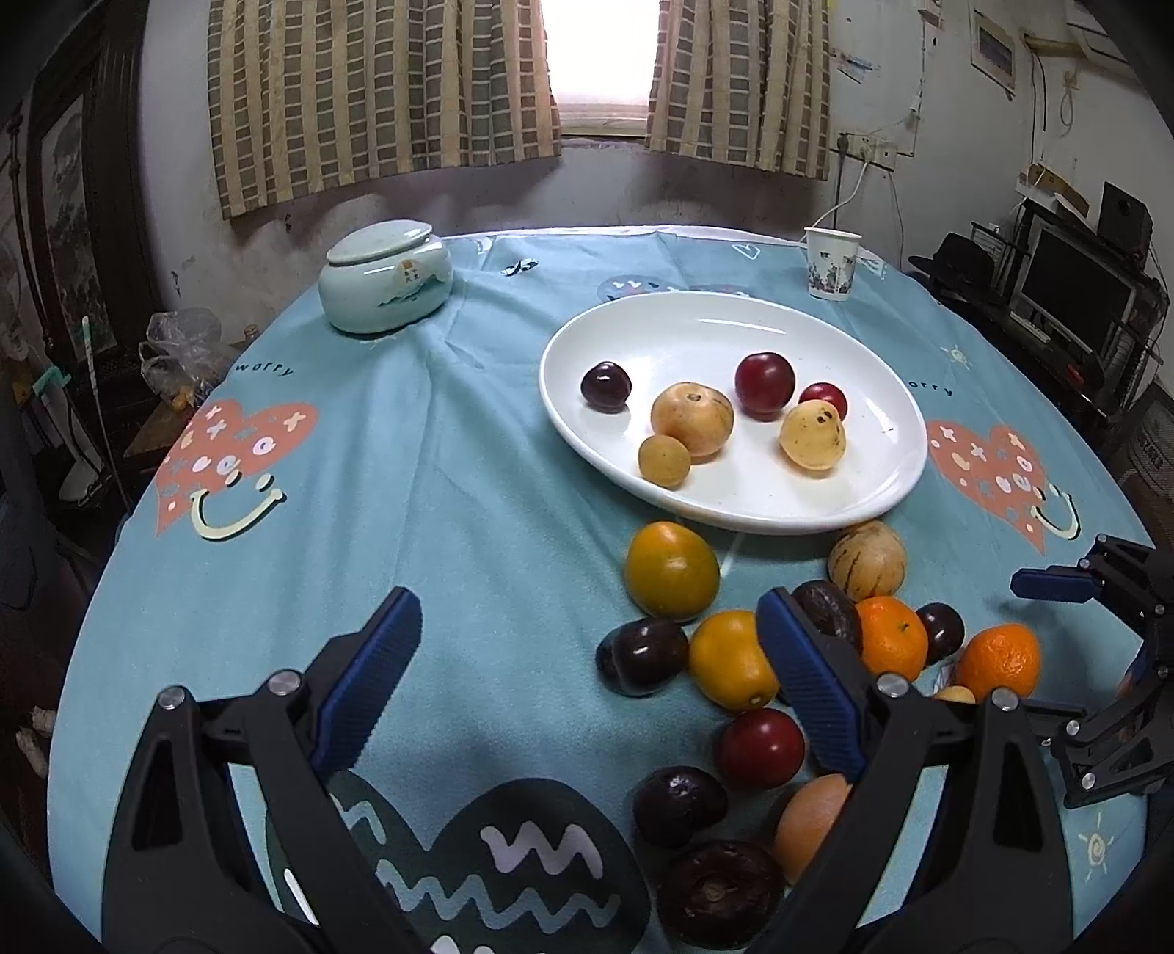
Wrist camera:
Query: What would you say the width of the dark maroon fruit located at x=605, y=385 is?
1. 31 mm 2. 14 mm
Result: 1. 31 mm
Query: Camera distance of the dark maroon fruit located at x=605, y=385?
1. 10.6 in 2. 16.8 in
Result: 1. 10.6 in
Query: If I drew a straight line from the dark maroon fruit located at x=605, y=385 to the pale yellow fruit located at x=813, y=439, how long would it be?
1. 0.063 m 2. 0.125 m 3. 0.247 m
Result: 2. 0.125 m
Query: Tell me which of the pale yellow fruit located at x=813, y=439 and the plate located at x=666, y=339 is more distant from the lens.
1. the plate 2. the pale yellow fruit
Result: 1. the plate
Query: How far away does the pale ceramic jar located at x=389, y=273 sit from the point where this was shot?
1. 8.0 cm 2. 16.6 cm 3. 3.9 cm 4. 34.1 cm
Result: 4. 34.1 cm
